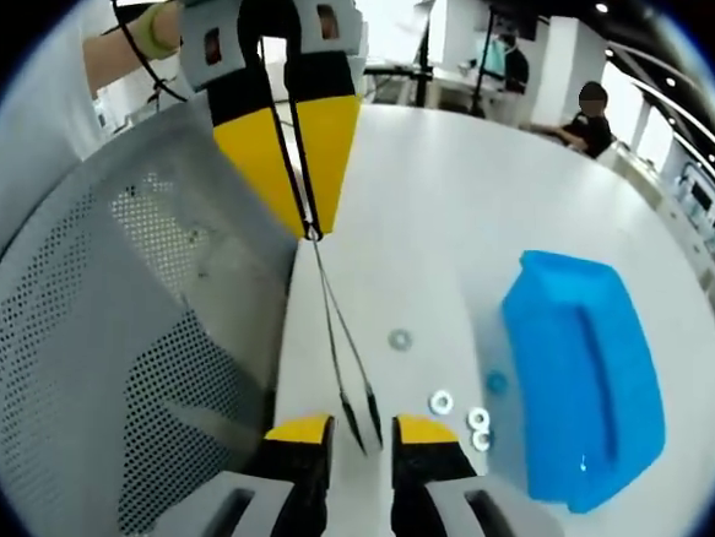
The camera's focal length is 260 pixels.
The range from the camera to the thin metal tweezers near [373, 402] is 14.0cm.
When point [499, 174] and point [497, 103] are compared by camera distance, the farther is point [497, 103].
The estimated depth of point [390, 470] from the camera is 11.2cm.
